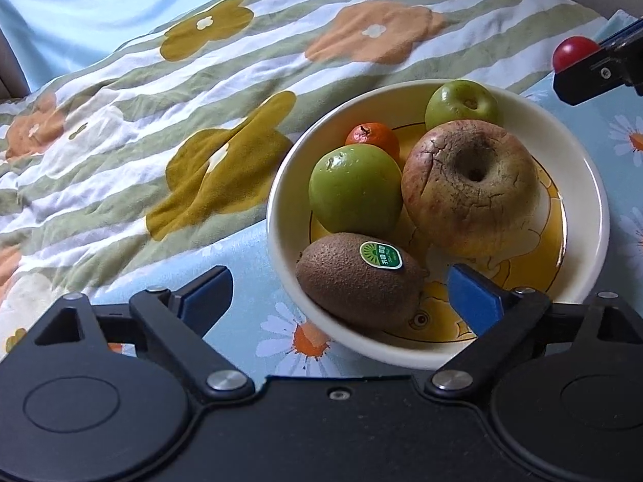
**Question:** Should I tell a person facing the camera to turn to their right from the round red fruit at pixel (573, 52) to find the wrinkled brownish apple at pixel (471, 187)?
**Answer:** yes

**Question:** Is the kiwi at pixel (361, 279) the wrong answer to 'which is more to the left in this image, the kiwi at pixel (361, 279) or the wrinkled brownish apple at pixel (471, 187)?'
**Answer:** no

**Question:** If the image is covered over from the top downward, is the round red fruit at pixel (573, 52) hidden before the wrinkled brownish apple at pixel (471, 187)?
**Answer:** yes

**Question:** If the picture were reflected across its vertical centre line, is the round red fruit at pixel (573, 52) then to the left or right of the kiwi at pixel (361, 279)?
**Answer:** left

